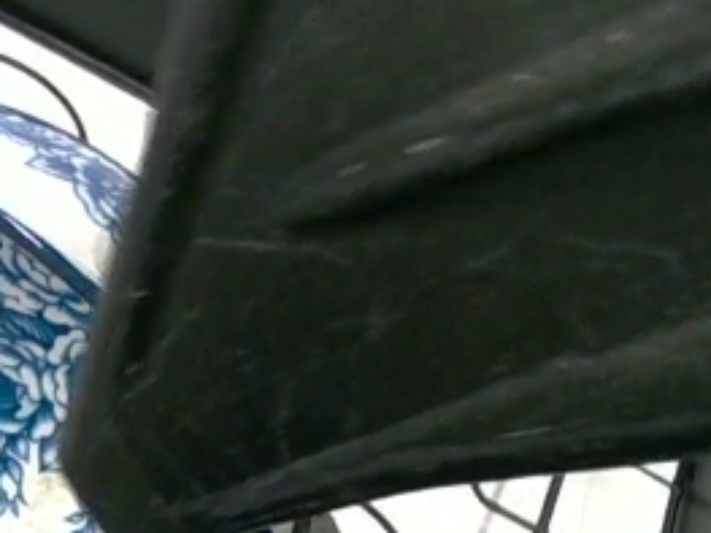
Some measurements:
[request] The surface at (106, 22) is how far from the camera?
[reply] roughly 31.4 cm
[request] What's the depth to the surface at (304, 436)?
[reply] roughly 7.9 cm
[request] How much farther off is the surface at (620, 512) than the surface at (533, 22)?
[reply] roughly 21.6 cm
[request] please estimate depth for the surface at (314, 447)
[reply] roughly 7.9 cm
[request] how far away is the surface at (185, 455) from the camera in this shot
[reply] roughly 8.2 cm
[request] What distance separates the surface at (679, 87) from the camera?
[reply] roughly 6.3 cm
